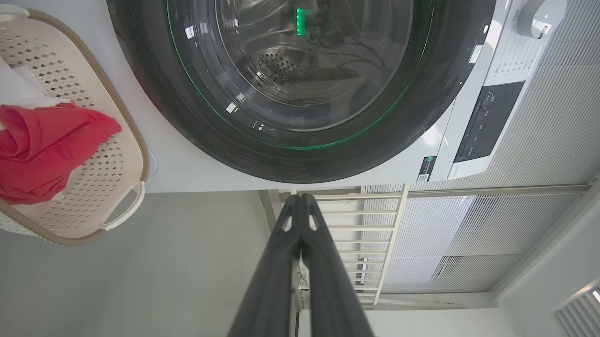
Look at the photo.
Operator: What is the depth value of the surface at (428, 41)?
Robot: 30.8 cm
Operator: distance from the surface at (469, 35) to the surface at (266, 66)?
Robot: 29.6 cm
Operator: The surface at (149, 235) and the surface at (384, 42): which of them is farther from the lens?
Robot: the surface at (149, 235)
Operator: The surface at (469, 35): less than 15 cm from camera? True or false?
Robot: false
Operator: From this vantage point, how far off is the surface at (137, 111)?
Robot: 42.6 cm
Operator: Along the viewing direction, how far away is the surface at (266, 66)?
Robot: 39.5 cm
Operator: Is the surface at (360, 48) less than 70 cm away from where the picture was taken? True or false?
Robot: true
